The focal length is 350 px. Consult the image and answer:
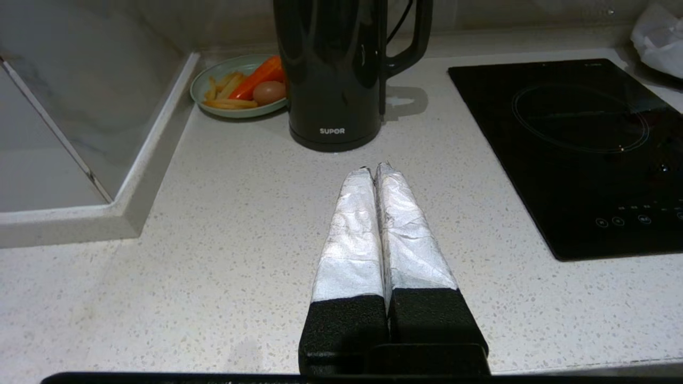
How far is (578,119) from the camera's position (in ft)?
1.721

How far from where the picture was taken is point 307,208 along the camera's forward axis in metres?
0.425

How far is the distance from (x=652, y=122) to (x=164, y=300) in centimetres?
69.7

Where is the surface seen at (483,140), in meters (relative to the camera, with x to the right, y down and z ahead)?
(0.207, -0.082, 0.504)

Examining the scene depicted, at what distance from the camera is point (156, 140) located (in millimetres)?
468

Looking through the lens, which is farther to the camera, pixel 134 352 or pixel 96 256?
pixel 96 256

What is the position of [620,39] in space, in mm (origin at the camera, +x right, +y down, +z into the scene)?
(557, -313, 684)

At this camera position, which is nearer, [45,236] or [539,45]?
[45,236]

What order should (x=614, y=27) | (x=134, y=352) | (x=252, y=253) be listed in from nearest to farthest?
(x=134, y=352)
(x=252, y=253)
(x=614, y=27)

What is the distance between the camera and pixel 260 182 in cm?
46.1

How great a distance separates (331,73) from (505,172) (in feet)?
0.849

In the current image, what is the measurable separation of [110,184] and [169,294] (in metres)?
0.142

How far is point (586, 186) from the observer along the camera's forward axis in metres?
0.428

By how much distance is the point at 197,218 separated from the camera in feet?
1.381

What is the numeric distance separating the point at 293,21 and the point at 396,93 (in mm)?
265

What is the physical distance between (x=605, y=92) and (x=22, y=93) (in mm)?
768

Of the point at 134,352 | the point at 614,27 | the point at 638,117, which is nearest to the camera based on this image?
the point at 134,352

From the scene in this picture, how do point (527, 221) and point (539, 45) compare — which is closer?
point (527, 221)

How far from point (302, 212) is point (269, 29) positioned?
0.413m

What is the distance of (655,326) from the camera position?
31.2 centimetres

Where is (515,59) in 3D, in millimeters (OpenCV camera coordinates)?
(334, -263, 661)

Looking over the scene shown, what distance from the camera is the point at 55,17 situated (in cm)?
31.7

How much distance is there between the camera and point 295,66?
1.387 ft
